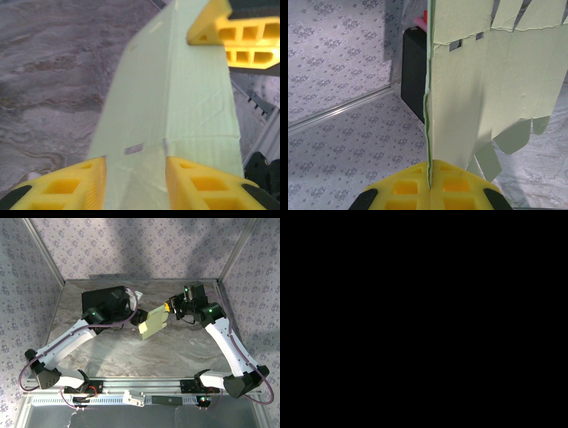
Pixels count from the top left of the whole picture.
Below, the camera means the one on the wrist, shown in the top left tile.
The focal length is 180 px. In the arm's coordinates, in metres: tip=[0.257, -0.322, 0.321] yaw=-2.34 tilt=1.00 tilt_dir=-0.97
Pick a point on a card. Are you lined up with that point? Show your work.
Card: pixel (168, 102)
Spot straight below the gripper: (123, 173)
Offset right in the picture ≈ 0.019 m
Offset up in the picture ≈ 0.038 m
Picture right, in the arm's axes = (cos(yaw), sin(yaw)) = (cos(-2.34), sin(-2.34)) = (-0.696, -0.718)
Picture up, in the arm's axes = (-sin(yaw), cos(yaw)) = (0.718, -0.696)
Move = offset right * picture right + offset up * picture up = 0.019 * (-0.696, -0.718) + 0.038 * (0.718, -0.696) = (0.014, -0.040) m
New position = tip + move = (0.257, -0.322) + (0.014, -0.040) = (0.271, -0.362) m
Length of the move = sqrt(0.014^2 + (-0.040)^2) = 0.042 m
Lined up (within 0.02 m)? 0.042 >= 0.02, so no
